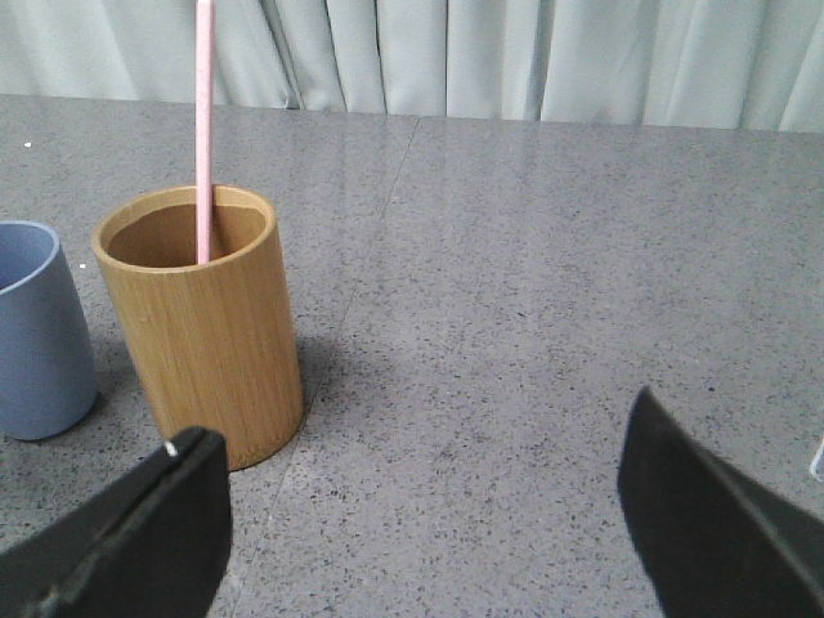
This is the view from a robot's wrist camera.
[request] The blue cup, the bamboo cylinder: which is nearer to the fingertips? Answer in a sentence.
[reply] It would be the bamboo cylinder.
